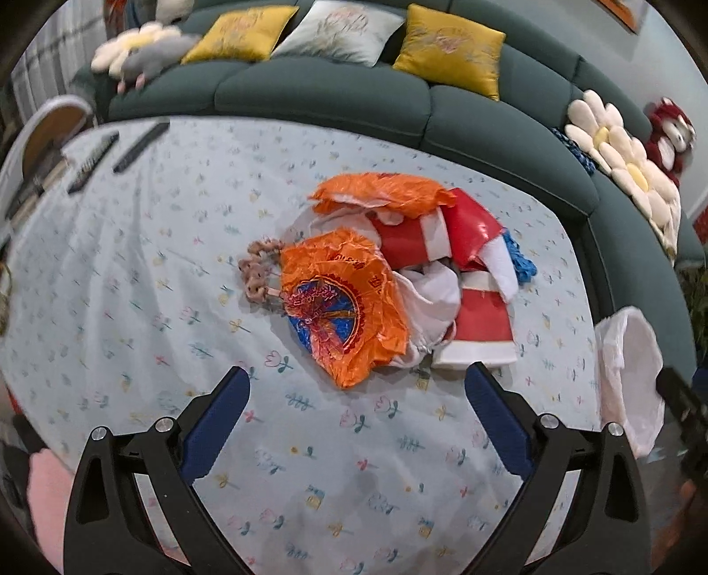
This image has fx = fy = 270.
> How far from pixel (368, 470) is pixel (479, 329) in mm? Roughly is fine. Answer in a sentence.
The direct distance between pixel (479, 329) and pixel (368, 470) works out to 151 mm.
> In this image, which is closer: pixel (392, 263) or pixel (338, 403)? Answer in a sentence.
Weighing pixel (392, 263) against pixel (338, 403) for camera distance, the nearer is pixel (338, 403).
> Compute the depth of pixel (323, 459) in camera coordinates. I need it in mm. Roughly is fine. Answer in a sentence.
The image puts pixel (323, 459) at a depth of 180 mm.
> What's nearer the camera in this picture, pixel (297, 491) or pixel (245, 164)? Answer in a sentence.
The nearer to the camera, of pixel (297, 491) and pixel (245, 164), is pixel (297, 491).
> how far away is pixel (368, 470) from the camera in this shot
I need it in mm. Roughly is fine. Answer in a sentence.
Looking through the camera, pixel (368, 470) is about 180 mm away.
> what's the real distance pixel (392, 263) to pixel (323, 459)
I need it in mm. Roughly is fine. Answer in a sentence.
Taking depth into account, pixel (392, 263) and pixel (323, 459) are 177 mm apart.
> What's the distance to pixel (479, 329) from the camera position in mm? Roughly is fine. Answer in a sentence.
Seen from the camera, pixel (479, 329) lies at a depth of 219 mm.
